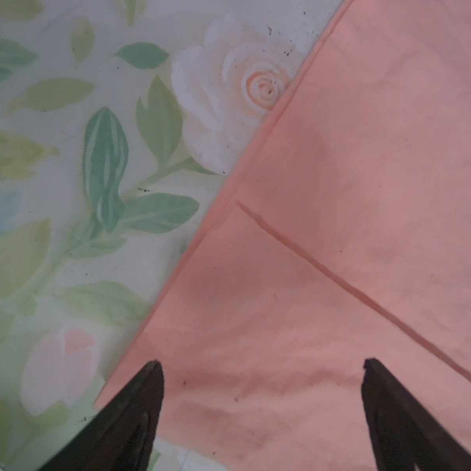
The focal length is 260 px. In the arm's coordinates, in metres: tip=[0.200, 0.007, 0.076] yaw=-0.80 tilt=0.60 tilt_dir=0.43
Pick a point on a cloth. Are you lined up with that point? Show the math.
Cloth: pixel (442, 167)
Going straight down, the gripper lands at: (237, 329)
Offset right in the image ≈ 0.154 m
Offset up in the image ≈ 0.101 m
Image right, in the arm's axes = (cos(yaw), sin(yaw)) = (cos(-0.80), sin(-0.80)) = (0.697, -0.717)
Image up, in the arm's axes = (-sin(yaw), cos(yaw)) = (0.717, 0.697)
Move = offset right · image right + offset up · image up = 0.154 · (0.697, -0.717) + 0.101 · (0.717, 0.697) = (0.180, -0.040) m
New position = tip + move = (0.200, 0.007) + (0.180, -0.040) = (0.380, -0.033) m
Length of the move = √(0.180² + (-0.040)²) = 0.184 m
Lined up (within 0.02 m)? 0.184 ≥ 0.02, so no
